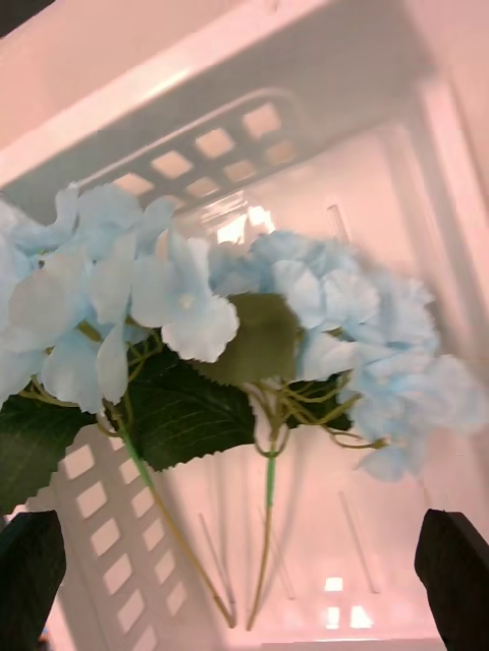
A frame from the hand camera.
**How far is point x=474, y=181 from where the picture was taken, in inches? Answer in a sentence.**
The distance from the camera to point x=474, y=181 is 7.8in.

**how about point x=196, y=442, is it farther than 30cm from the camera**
no

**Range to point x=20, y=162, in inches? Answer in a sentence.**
The z-distance from the camera to point x=20, y=162 is 7.4in.

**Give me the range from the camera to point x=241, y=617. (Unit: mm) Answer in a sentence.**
Measured from the camera, point x=241, y=617 is 302mm away.

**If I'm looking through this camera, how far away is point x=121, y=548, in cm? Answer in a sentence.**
Point x=121, y=548 is at a depth of 25.7cm.

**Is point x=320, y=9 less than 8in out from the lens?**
yes

